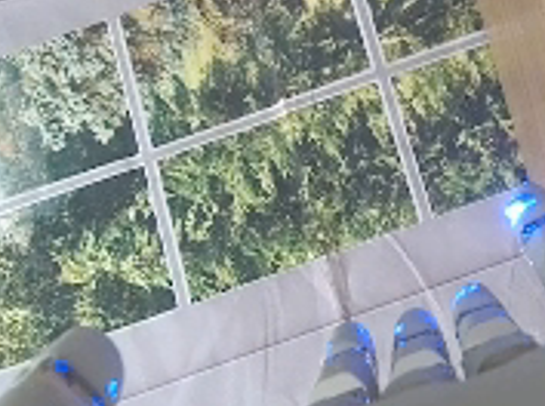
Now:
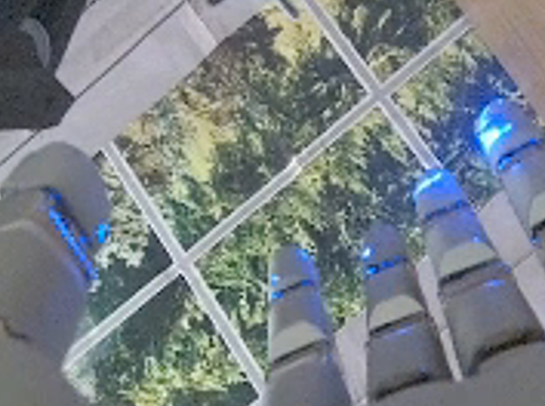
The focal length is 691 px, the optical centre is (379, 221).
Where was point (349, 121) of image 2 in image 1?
[344, 86]
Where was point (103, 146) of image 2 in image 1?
[108, 18]
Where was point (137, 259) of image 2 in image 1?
[105, 137]
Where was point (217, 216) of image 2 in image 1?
[193, 126]
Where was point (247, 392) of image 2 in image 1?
[169, 298]
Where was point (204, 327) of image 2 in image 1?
[148, 224]
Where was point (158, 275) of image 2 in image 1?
[120, 159]
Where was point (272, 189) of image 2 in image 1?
[252, 121]
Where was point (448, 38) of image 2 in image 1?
[461, 45]
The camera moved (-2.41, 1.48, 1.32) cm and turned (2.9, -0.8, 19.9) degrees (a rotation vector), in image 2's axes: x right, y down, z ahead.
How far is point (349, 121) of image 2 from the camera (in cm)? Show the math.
Match in image 1: (344, 86)
Lens distortion: small, but non-square pixels can throw off triangulation
Depth by eye ≈ 54.9 cm
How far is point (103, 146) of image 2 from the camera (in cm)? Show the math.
Match in image 1: (108, 18)
Lens distortion: small, but non-square pixels can throw off triangulation
Depth by eye ≈ 56.9 cm
